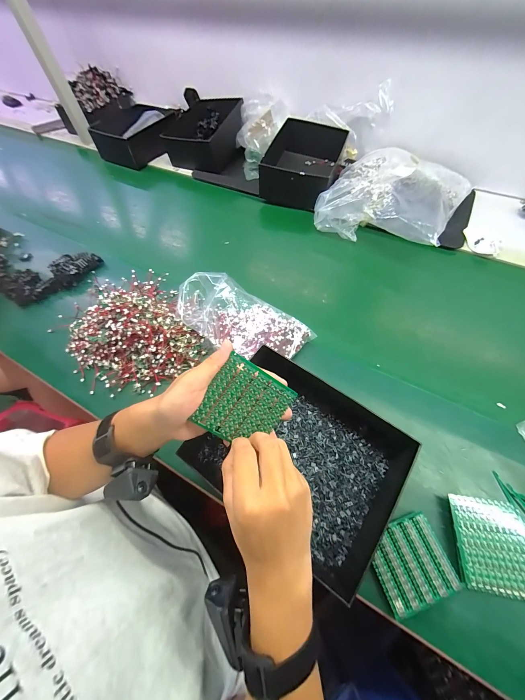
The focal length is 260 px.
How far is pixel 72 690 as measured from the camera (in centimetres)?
17.0

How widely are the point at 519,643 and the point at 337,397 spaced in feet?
1.053

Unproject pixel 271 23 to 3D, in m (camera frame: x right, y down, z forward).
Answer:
(0.024, -0.903, 0.711)

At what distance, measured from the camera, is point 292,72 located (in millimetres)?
796

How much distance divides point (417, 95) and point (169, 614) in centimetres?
118.9

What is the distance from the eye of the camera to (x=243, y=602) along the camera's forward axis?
0.797 feet

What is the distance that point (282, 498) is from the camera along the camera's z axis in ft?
0.645

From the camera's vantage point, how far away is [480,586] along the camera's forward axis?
297mm

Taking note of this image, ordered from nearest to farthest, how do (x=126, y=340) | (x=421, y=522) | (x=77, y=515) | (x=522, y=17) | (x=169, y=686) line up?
(x=169, y=686) → (x=77, y=515) → (x=421, y=522) → (x=126, y=340) → (x=522, y=17)

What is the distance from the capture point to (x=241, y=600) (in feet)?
0.799

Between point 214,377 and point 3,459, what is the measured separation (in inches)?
9.13

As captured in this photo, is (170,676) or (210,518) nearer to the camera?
(170,676)

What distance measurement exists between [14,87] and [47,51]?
79.8cm

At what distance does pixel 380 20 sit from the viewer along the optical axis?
23.92 inches

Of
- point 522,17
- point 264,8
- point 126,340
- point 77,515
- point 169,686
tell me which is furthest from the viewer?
point 264,8

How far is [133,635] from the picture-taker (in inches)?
9.05

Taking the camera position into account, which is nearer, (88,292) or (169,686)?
(169,686)

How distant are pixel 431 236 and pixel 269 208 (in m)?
0.438

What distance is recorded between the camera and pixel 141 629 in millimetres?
241

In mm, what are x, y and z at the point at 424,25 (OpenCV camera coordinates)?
(377, -754, 597)

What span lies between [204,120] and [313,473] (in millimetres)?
1116

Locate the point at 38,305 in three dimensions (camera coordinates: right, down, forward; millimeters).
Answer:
(-488, -98, 560)

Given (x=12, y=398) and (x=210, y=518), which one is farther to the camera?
(x=12, y=398)
